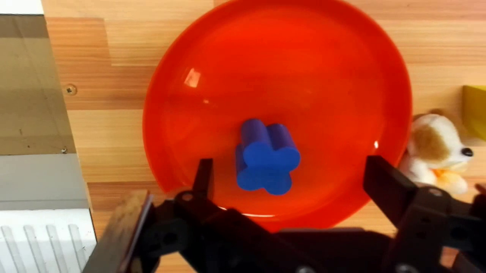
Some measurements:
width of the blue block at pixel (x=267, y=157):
4.9 centimeters
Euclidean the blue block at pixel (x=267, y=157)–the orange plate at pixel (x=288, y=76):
6.4 centimeters
